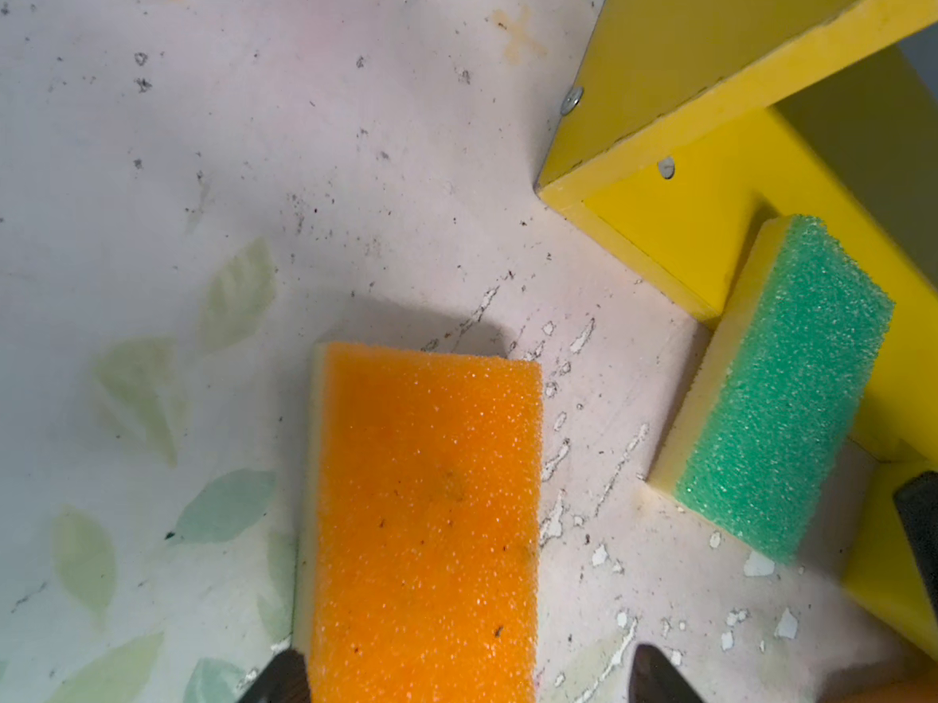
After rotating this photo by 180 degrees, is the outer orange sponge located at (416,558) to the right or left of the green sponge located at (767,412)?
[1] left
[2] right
[2] right
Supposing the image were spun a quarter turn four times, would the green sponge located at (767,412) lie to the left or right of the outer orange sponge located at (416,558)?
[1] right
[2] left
[1] right
